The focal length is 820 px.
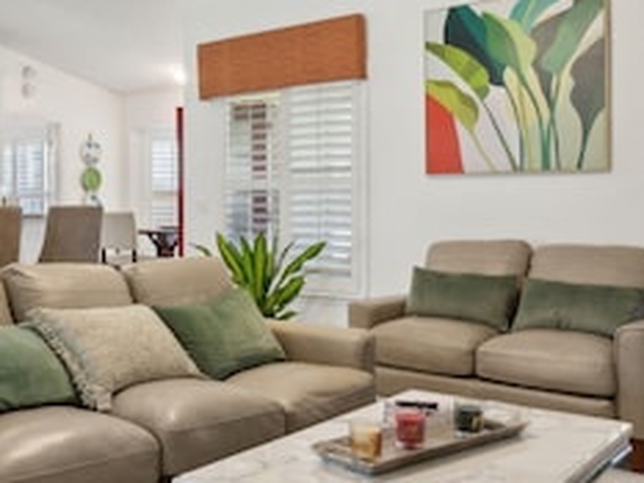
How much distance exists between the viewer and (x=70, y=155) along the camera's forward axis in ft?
28.2

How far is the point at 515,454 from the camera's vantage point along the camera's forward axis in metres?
2.24

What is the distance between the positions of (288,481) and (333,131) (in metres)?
3.51

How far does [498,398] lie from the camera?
11.9ft

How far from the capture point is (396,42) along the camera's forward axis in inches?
192

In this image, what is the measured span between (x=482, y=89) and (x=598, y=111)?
1.98 ft

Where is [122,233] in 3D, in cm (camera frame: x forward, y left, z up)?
(643, 163, 7)

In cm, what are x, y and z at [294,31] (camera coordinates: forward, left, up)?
(518, 20, 134)

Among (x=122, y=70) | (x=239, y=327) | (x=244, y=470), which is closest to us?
(x=244, y=470)

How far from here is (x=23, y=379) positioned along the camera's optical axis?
7.56ft

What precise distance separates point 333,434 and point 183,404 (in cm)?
45

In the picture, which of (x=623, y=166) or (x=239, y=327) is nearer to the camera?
(x=239, y=327)

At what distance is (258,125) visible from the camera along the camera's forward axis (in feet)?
18.1

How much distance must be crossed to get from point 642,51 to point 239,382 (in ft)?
8.66

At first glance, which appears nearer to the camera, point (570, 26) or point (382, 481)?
point (382, 481)

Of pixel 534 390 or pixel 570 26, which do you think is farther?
pixel 570 26

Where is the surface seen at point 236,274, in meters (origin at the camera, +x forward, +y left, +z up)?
(4.58, 0.50, -0.18)

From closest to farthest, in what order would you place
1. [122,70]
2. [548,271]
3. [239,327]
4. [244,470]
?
[244,470] < [239,327] < [548,271] < [122,70]

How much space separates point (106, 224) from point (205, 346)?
3612 millimetres

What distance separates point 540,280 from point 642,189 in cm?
68

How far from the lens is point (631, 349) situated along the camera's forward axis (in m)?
3.46

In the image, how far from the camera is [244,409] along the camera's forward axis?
2.52 metres

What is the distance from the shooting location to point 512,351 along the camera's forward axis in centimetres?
365
